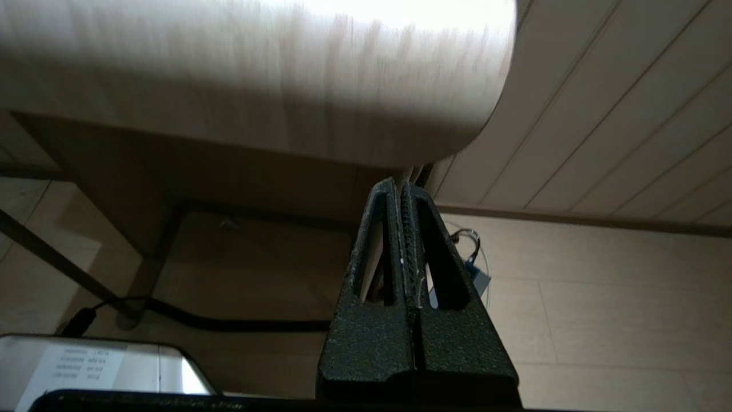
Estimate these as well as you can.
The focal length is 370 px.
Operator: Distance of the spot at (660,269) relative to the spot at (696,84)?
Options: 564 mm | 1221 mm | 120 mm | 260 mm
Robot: 564 mm
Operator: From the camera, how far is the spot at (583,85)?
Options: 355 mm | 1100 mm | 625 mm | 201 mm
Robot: 625 mm
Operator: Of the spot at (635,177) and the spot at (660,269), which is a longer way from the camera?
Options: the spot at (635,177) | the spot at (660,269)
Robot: the spot at (660,269)
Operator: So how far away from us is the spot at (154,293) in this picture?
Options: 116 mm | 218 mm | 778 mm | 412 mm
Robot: 778 mm
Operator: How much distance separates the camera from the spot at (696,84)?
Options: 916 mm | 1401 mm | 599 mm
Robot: 599 mm
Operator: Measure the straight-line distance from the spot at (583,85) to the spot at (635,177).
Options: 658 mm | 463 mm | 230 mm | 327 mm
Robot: 327 mm
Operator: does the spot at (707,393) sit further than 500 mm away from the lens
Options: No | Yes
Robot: Yes
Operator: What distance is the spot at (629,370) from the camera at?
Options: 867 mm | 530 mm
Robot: 867 mm
